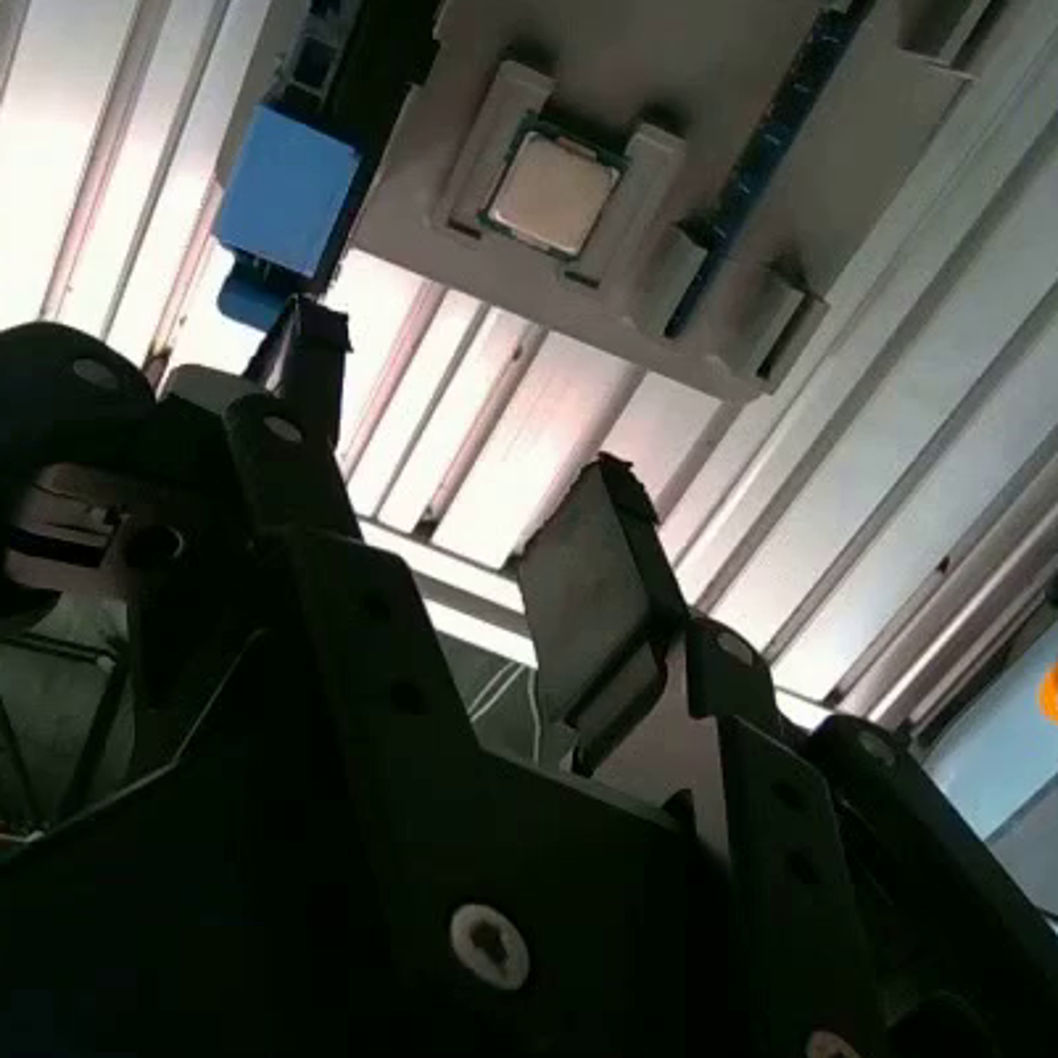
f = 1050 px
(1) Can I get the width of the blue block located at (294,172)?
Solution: ~2.0 centimeters.
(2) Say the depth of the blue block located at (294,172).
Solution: ~19.3 centimeters.
